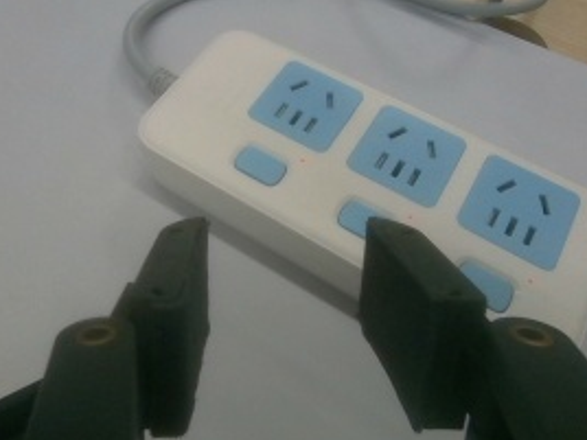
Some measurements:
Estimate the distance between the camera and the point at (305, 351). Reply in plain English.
The point at (305, 351) sits about 173 millimeters away.
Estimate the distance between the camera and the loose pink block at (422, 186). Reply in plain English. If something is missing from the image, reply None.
None
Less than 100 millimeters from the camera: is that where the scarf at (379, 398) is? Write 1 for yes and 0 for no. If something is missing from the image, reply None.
None
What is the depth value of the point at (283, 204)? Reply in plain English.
Roughly 165 millimeters.
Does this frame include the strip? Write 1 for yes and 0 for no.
1
